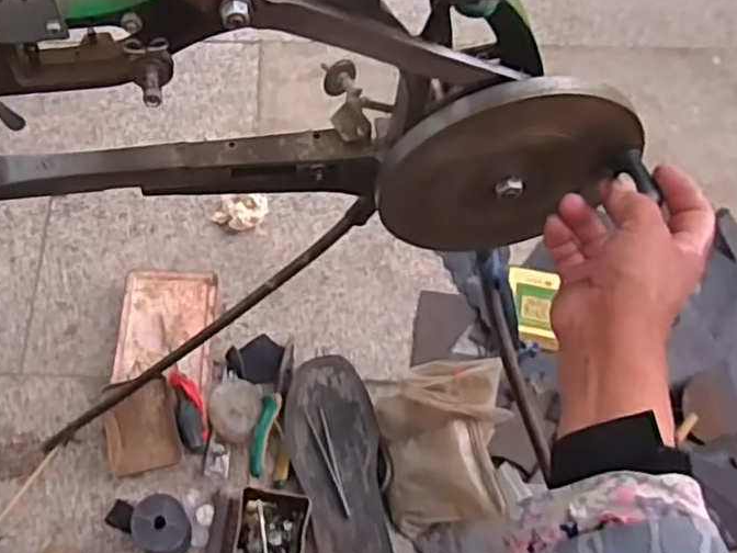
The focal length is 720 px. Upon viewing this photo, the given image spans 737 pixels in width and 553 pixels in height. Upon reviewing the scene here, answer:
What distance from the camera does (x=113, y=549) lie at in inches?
31.81

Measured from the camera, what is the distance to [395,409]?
0.888 metres

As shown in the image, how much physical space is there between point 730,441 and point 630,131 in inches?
22.43

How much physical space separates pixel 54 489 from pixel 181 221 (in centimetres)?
41.1

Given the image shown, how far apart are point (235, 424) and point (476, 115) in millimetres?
537

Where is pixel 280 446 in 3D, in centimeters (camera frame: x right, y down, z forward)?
(-11.2, 20.8, 87.9)

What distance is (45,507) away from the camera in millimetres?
825

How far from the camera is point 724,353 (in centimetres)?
95.3

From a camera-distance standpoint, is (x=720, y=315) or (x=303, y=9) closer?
(x=303, y=9)

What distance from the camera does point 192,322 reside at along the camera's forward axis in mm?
914

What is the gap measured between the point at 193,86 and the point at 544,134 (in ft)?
2.671

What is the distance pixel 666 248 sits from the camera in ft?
1.419

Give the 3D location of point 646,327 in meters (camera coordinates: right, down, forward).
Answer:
(0.142, 0.027, 0.410)

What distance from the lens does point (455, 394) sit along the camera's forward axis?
2.739 feet

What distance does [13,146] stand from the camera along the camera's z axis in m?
1.055

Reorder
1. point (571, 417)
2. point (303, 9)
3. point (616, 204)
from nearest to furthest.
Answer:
point (303, 9) → point (571, 417) → point (616, 204)

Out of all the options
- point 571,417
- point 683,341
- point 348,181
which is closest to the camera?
point 571,417

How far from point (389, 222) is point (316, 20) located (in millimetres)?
183

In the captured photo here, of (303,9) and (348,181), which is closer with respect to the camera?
(303,9)

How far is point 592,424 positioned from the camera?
0.400m

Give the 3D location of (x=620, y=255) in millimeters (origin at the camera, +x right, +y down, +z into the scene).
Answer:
(135, -12, 430)

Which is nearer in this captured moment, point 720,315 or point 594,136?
point 594,136

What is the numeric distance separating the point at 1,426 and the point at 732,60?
4.100 ft
